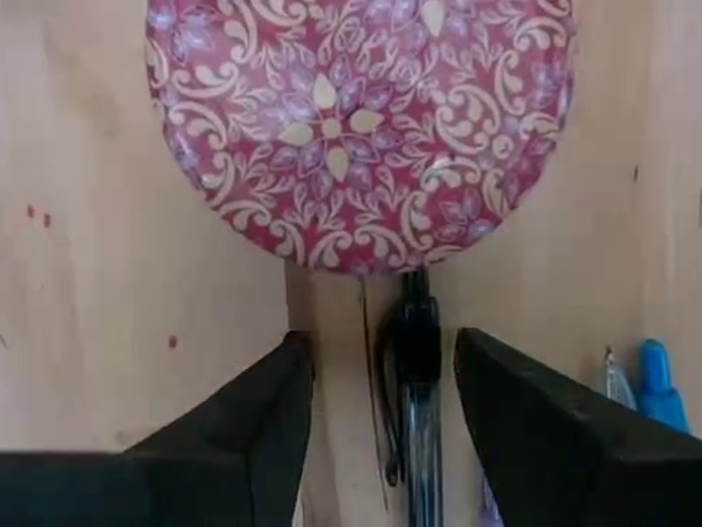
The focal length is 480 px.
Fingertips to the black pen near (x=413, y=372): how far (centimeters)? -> Roughly 0.9 centimeters.
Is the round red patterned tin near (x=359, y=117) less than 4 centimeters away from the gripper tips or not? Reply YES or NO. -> NO.
